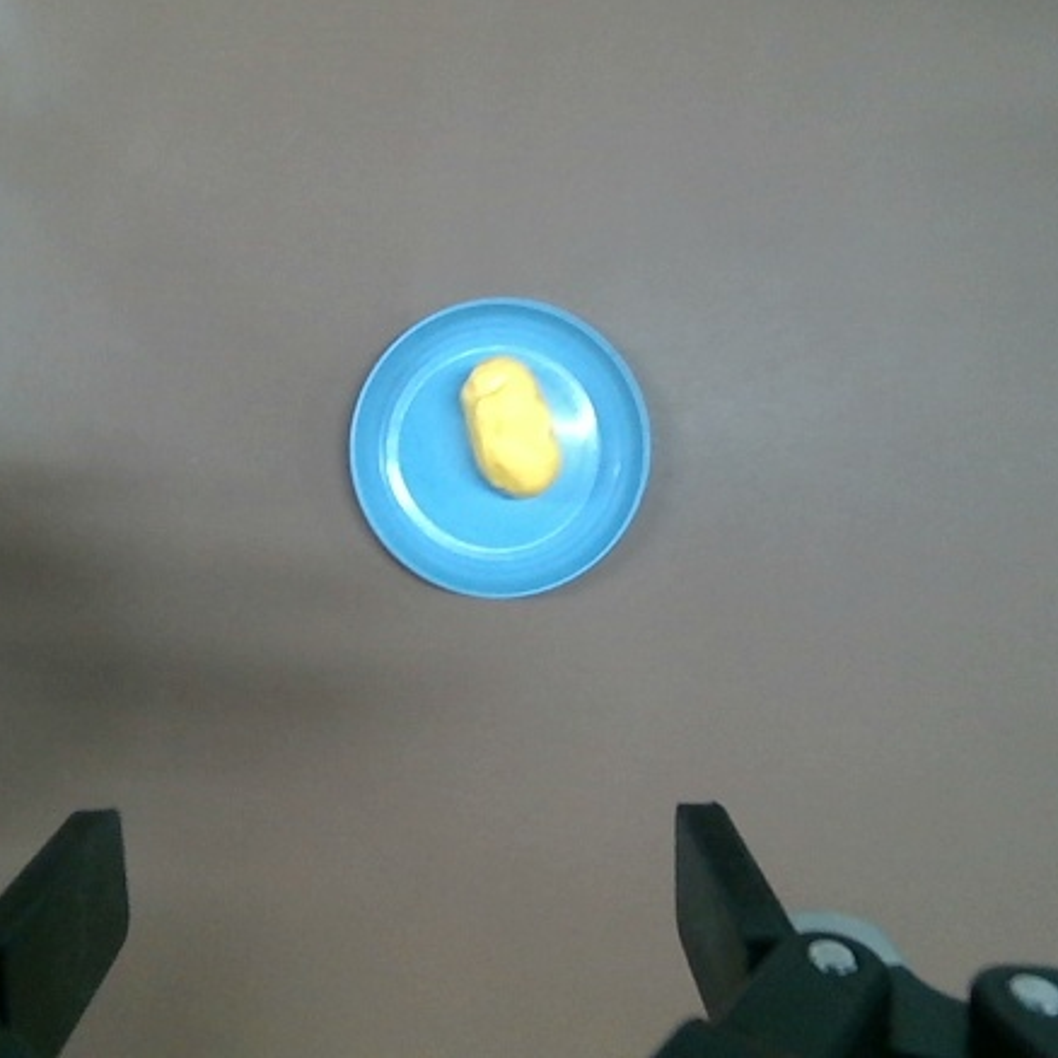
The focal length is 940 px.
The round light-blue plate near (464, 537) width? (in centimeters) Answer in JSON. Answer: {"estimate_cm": 19.8}
